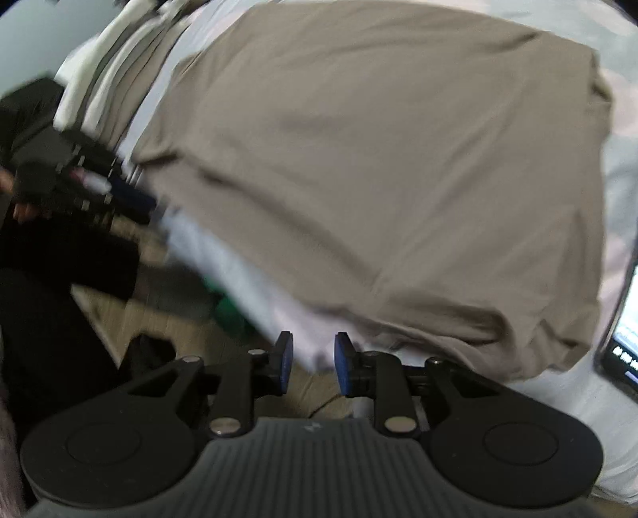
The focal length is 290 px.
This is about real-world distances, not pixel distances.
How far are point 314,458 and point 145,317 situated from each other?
1338 millimetres

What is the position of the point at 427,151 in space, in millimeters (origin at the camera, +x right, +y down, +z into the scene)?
(69, -70, 165)

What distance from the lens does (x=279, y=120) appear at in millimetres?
212

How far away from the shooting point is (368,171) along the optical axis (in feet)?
0.591

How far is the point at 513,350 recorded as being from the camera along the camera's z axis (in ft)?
0.406

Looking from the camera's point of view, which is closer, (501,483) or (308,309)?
(501,483)

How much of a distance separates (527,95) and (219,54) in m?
0.307

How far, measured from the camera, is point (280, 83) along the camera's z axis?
21.9cm

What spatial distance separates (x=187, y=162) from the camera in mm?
259

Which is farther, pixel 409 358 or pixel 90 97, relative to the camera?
pixel 90 97

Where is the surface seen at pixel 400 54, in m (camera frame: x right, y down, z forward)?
(0.066, -0.164, 0.181)

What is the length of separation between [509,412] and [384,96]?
20.2 cm

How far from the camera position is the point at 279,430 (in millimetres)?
53

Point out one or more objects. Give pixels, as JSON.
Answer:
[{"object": "lit phone", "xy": [622, 339]}]

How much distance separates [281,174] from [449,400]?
185 millimetres

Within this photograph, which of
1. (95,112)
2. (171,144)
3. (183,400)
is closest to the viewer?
(183,400)

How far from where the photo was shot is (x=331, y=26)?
21.6cm

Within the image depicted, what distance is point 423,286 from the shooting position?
0.501 feet
